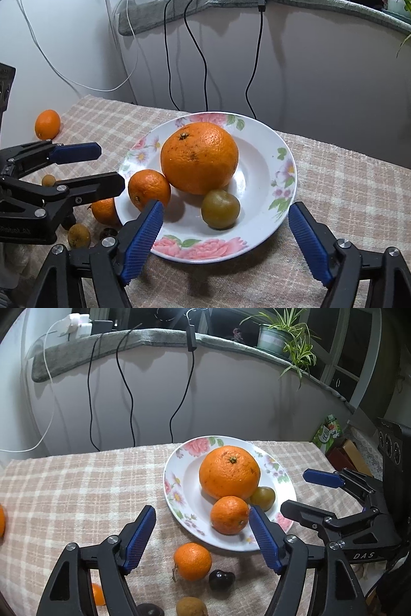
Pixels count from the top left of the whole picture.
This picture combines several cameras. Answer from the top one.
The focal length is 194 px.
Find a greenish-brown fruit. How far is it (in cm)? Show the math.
Pixel: (220, 209)
Opposite edges: (202, 201), (236, 219)
Apparent size = √((236 − 202)² + (219 − 201)²) = 38 px
Physical size ≈ 3.2 cm
Distance = focal length × physical size / apparent size = 194 × 3.2 / 38 = 16.3 cm
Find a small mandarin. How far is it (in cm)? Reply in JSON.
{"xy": [149, 190], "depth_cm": 14.6}
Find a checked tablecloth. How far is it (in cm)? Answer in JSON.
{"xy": [350, 193], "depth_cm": 18.0}
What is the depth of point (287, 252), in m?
0.147
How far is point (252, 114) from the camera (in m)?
0.472
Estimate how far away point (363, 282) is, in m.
0.110
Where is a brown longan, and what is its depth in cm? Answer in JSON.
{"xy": [79, 235], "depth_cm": 14.1}
